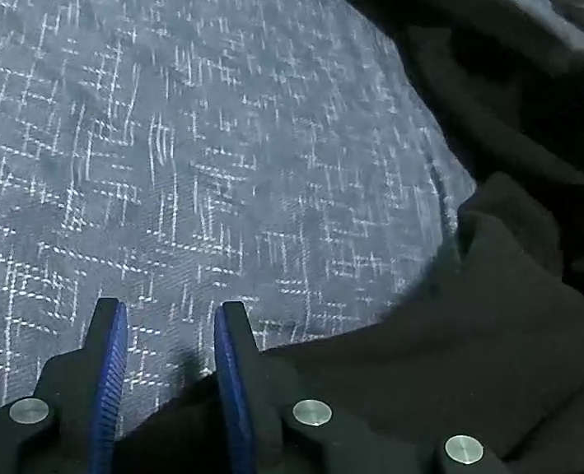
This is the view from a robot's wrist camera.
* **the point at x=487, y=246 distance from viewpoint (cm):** 23.1
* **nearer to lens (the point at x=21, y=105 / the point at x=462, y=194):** point at x=21, y=105
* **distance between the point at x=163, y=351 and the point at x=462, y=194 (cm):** 20.6
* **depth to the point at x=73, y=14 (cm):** 18.4
